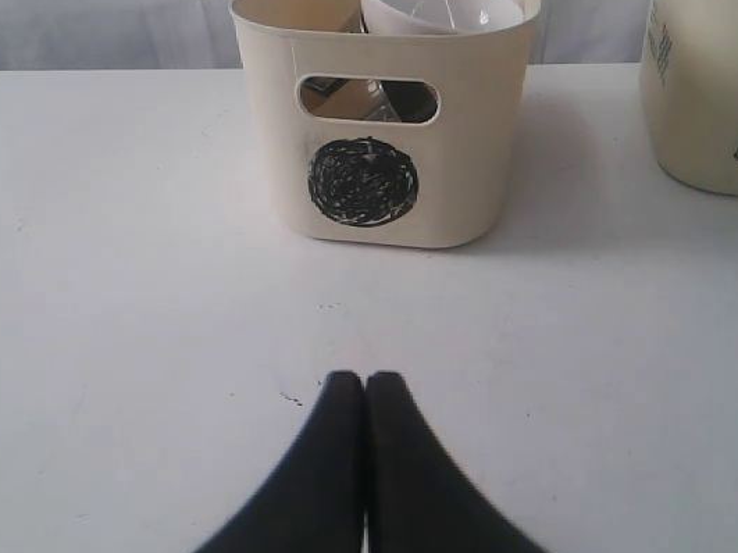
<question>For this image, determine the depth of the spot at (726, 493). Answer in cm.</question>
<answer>29.7 cm</answer>
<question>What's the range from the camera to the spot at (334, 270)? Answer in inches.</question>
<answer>16.8 in</answer>
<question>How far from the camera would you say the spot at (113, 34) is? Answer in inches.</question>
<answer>28.8 in</answer>
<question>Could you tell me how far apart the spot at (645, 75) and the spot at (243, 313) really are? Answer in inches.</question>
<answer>16.0 in</answer>
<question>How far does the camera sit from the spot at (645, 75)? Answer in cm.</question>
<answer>57.9 cm</answer>
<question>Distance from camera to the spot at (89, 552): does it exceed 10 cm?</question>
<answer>Yes</answer>
